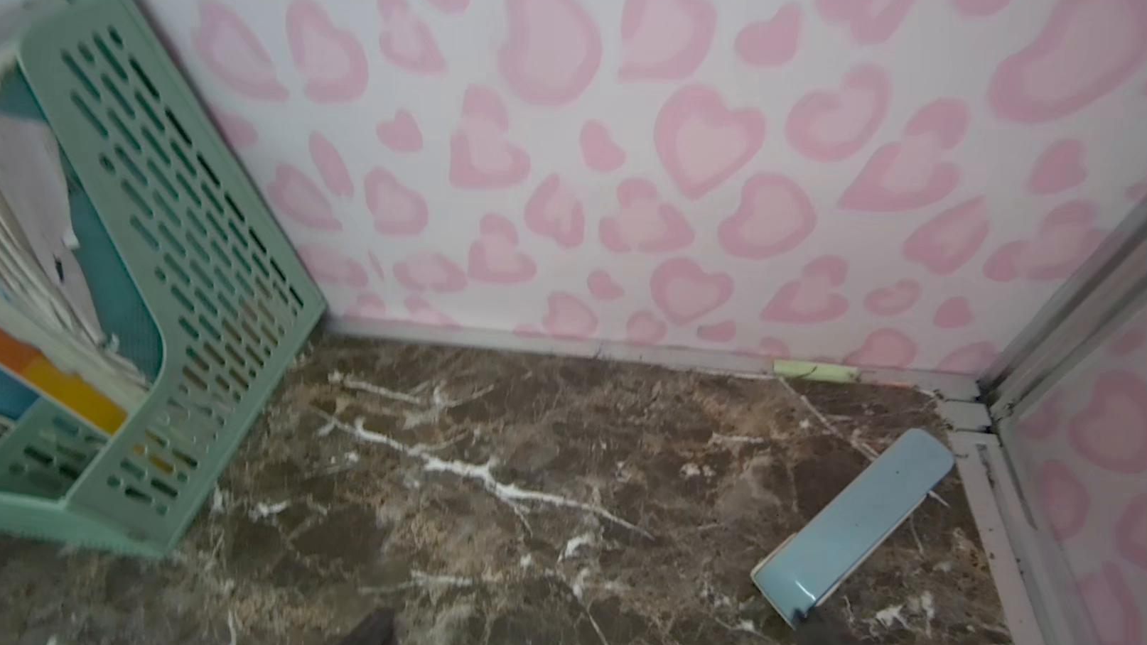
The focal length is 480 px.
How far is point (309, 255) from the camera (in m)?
0.474
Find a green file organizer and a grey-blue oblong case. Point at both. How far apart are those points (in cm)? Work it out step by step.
Green file organizer: pixel (162, 233), depth ≈ 34.6 cm
Grey-blue oblong case: pixel (855, 518), depth ≈ 30.5 cm
Difference in the image plane ≈ 51.4 cm
Depth difference = 34.6 − 30.5 = 4.1 cm
Distance = √(difference in the image plane² + depth difference²) = √(51.4² + 4.1²) = 51.6 cm
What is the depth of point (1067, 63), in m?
0.267
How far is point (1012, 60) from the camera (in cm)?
27.1
